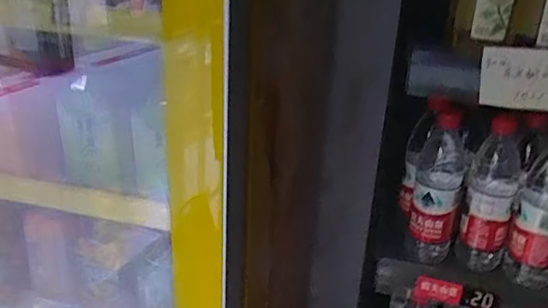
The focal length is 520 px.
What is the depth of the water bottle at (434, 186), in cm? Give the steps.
Edges: (455, 109), (420, 262)
Real span ≈ 22.4 cm
Span in pixels = sqrt((455 - 420)^2 + (262 - 109)^2) = 157 px
Depth = focal length * real span / span in pixels = 520 * 22.4 / 157 = 74.2 cm
